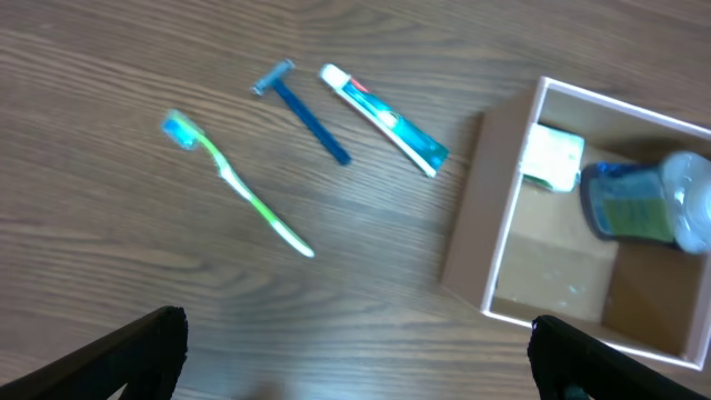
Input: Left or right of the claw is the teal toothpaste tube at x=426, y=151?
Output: right
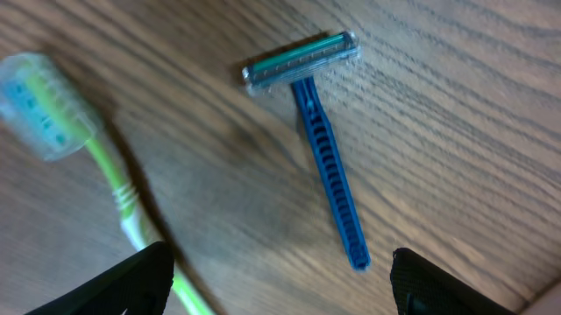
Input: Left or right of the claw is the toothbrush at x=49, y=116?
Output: left
